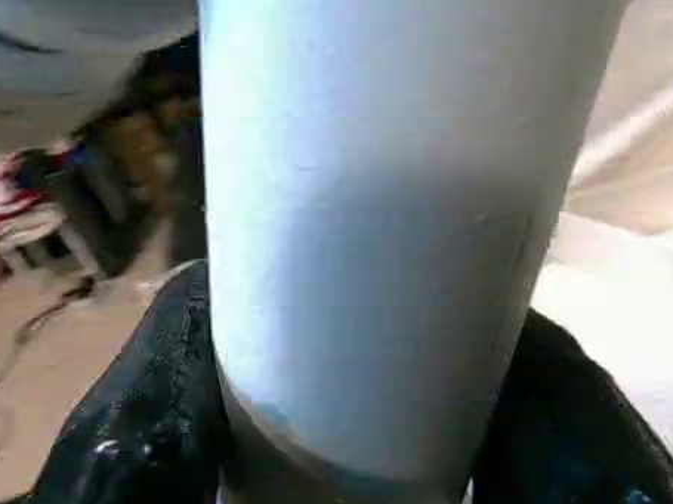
When you look at this photo, can you tell me which of the two, the spot at (x=401, y=70) or the spot at (x=357, y=488), is positioned farther away from the camera that took it?
The spot at (x=357, y=488) is farther.
How far is it from the spot at (x=357, y=488) over to the tube at (x=388, y=201)?
About 1.5 inches.
I want to know how far the tube at (x=388, y=201) is from the camera.
2.1 inches.
Check whether the distance from the camera to the spot at (x=339, y=362) is below 1.1 inches. Write 1 for yes and 0 for no.
0
